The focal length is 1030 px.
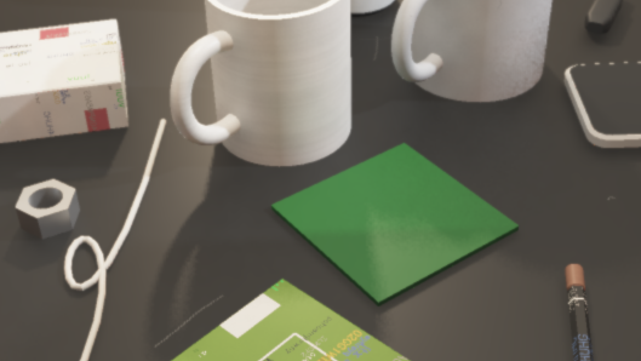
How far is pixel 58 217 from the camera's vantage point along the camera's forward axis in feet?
1.58

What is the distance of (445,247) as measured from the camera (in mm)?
471

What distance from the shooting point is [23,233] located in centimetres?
49.0

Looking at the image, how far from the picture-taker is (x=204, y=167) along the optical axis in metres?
0.53

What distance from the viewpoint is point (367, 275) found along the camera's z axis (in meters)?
0.46

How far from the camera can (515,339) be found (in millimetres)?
429

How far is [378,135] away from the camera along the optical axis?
21.52 inches

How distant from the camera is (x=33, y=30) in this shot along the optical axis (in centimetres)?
58.4
